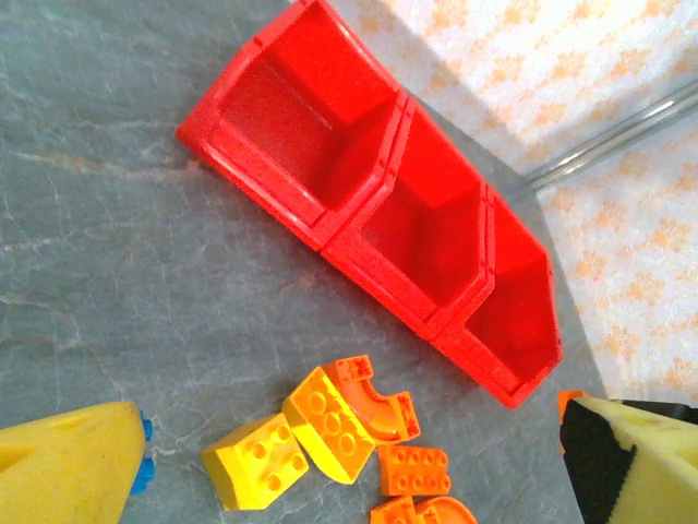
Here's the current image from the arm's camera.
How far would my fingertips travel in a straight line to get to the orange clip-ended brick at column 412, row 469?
roughly 10 in
